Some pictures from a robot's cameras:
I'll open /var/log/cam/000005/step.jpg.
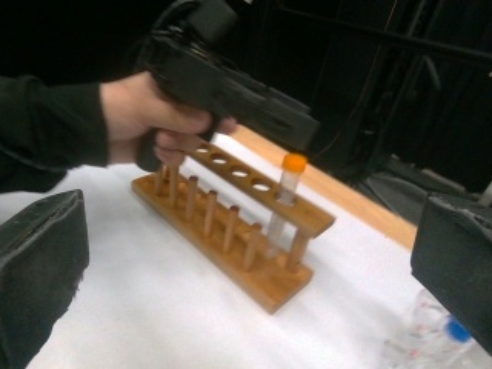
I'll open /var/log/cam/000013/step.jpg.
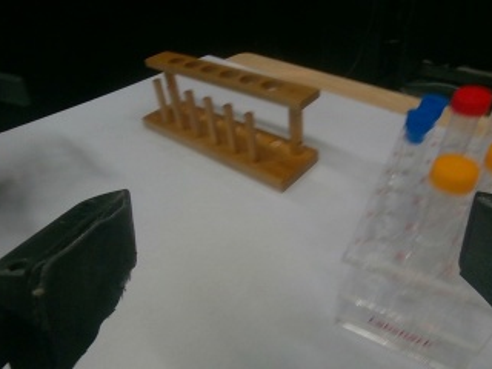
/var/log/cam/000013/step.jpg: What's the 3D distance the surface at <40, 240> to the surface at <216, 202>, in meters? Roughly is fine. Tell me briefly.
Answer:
0.27 m
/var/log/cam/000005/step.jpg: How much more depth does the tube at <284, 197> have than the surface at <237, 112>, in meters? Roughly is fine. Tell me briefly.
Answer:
Roughly 0.10 m.
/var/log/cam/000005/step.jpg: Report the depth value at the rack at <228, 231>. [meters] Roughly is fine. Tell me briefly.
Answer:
0.33 m.
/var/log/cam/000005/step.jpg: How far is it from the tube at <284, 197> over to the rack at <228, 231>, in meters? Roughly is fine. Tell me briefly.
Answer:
Straight line: 0.06 m.
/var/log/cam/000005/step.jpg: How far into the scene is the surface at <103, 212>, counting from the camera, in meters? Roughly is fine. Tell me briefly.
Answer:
Maybe 0.38 m.
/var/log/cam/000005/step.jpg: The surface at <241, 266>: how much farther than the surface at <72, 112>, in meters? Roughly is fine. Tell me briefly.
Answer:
Looks like 0.08 m.
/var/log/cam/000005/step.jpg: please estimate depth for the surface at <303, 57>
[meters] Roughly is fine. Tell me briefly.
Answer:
About 1.53 m from the camera.
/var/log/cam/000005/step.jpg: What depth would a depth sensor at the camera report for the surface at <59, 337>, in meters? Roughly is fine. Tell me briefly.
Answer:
Close to 0.25 m.
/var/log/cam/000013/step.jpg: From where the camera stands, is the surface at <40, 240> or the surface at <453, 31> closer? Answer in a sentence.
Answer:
The surface at <40, 240> sits closer.
